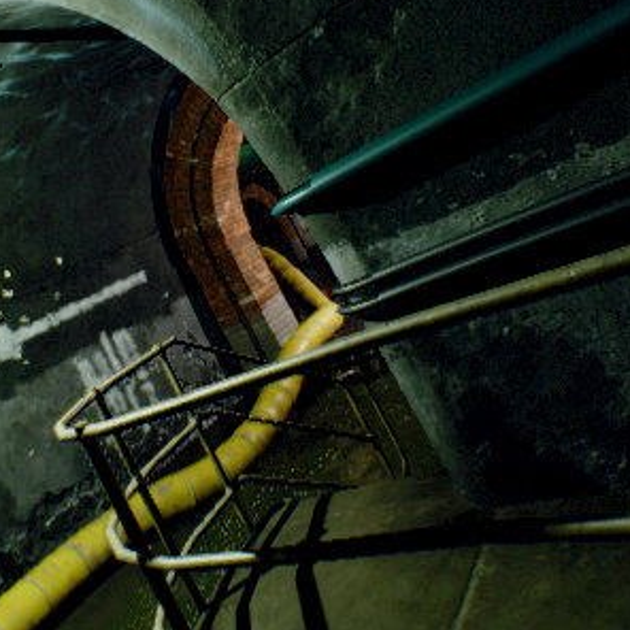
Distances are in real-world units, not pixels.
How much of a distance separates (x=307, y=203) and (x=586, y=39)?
1.30 m

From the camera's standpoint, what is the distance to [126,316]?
8.37 metres

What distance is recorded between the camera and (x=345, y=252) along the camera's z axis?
3.26 meters

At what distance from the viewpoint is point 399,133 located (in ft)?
9.16

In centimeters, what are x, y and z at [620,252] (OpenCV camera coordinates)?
(53, -13, 133)

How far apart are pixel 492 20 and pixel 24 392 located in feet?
19.7

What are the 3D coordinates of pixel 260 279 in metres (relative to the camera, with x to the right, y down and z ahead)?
(-0.81, -0.54, 9.80)

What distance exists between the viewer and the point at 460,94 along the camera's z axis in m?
2.63

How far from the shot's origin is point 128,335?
832cm

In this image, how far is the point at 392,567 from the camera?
132 inches

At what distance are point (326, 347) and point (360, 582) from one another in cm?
192

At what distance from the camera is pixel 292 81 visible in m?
2.96

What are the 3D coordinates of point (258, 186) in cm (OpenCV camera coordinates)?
(-263, -594, 3054)

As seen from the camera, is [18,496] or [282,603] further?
[18,496]

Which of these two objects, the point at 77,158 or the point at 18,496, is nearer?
the point at 18,496

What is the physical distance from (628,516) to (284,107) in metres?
2.11

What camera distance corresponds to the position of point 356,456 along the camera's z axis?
7.82m

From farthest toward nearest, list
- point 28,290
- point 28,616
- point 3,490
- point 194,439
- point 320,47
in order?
point 194,439 > point 28,290 > point 3,490 > point 28,616 > point 320,47

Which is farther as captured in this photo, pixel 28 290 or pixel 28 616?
pixel 28 290

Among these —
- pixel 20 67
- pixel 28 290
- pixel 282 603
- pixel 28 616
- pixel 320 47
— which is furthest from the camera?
pixel 28 290

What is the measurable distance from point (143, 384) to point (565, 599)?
632cm

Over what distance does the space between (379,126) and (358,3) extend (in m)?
0.53

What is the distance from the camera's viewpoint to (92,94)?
6.88 metres
